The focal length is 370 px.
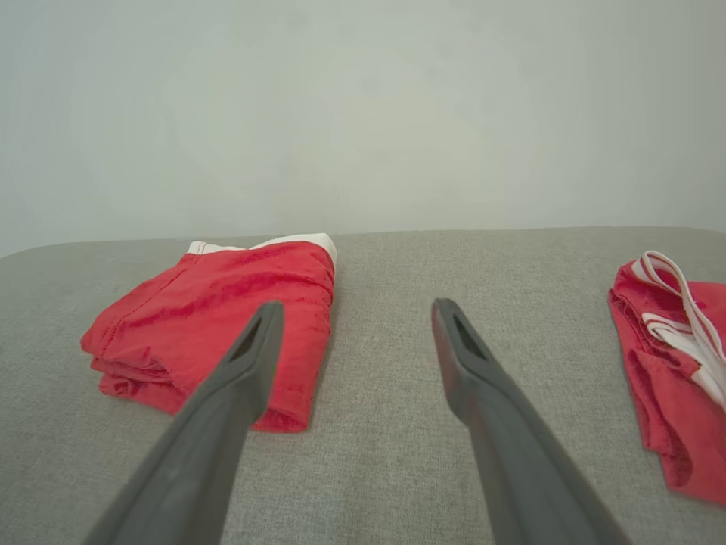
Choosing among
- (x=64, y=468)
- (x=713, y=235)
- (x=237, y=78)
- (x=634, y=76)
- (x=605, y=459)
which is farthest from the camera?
(x=237, y=78)

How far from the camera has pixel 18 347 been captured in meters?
0.318

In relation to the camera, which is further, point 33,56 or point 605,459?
point 33,56

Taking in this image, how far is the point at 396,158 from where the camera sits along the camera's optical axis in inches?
23.25

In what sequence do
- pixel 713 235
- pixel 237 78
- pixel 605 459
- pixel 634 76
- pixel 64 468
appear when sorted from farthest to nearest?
pixel 237 78, pixel 634 76, pixel 713 235, pixel 64 468, pixel 605 459

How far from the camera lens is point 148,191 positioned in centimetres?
69.8

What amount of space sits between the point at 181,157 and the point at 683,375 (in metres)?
0.721

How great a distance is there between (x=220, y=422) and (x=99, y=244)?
0.588m

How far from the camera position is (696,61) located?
1.509ft

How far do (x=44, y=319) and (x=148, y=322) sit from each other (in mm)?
188

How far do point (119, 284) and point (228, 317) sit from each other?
0.216 meters

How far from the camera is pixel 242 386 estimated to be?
3.16 inches

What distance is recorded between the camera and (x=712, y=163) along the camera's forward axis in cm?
50.7

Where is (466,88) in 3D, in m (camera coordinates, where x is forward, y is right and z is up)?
(0.528, 0.145, 0.256)

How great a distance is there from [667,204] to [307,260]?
22.36 inches

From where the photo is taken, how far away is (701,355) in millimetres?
201

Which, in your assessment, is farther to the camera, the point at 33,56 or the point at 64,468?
the point at 33,56

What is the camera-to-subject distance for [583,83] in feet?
1.633

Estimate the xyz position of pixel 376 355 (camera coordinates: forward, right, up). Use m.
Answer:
(0.260, 0.009, -0.059)

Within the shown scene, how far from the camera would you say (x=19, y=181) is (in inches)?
29.04

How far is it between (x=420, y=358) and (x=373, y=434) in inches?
2.59

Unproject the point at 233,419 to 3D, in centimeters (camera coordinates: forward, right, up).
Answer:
(7.3, -2.6, -3.0)

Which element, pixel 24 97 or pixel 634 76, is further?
pixel 24 97
